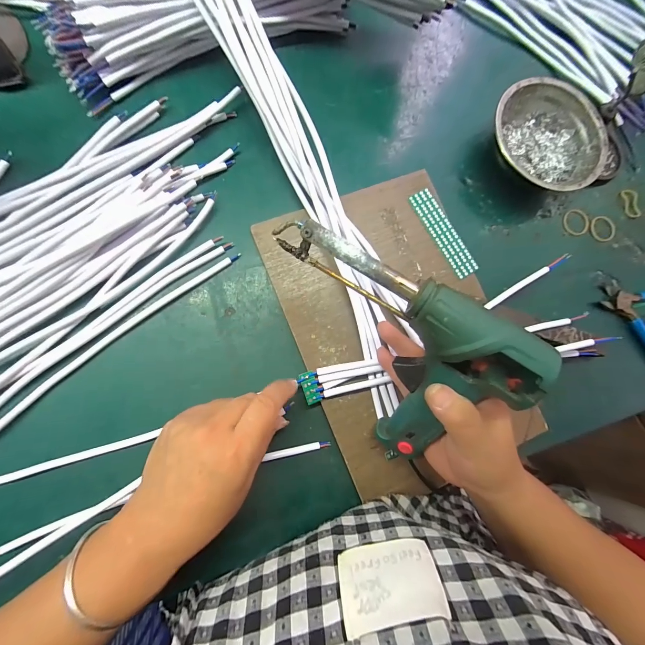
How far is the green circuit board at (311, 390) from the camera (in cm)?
26.9
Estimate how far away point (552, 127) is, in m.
0.31
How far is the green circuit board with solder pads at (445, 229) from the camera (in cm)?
31.3
